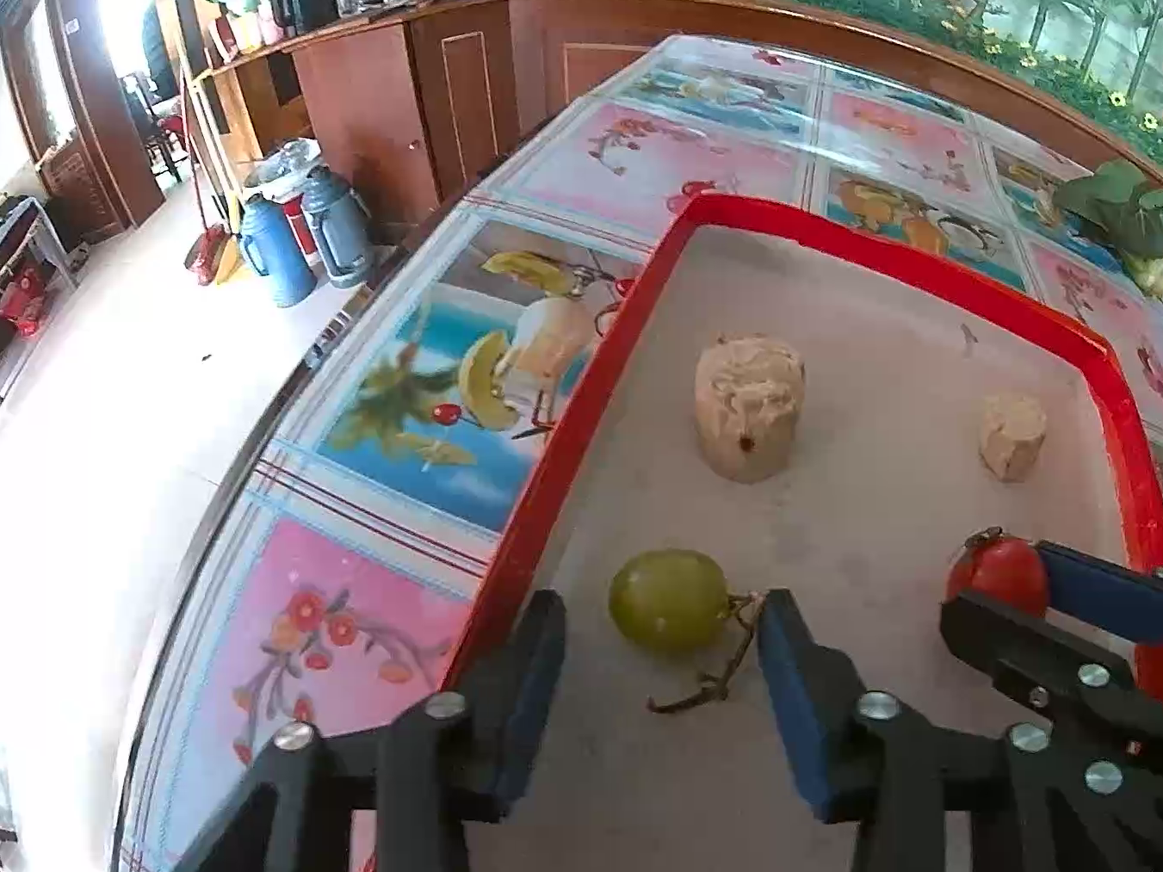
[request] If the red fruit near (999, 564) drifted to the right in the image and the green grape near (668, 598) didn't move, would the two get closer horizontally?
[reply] no
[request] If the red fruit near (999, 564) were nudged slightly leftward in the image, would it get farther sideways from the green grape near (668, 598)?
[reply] no
